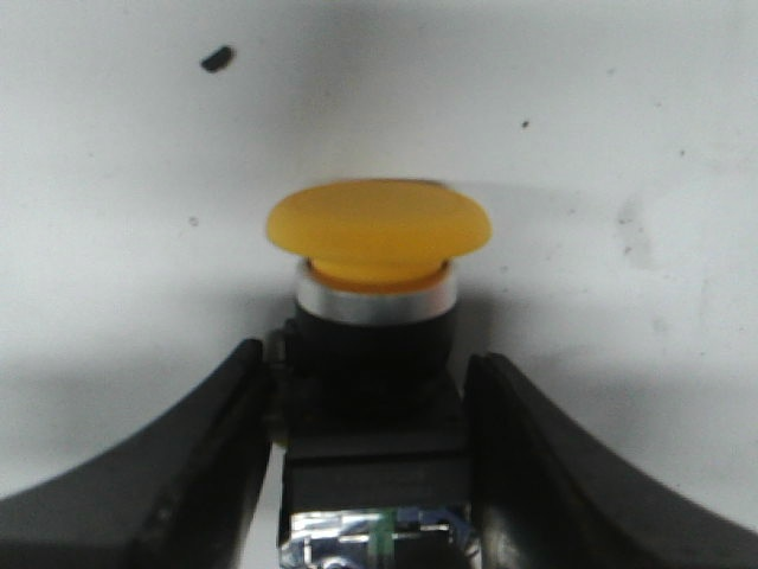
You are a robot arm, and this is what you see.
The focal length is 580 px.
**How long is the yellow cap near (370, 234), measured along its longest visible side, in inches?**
1.7 inches

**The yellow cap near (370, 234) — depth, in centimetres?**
10.0 centimetres

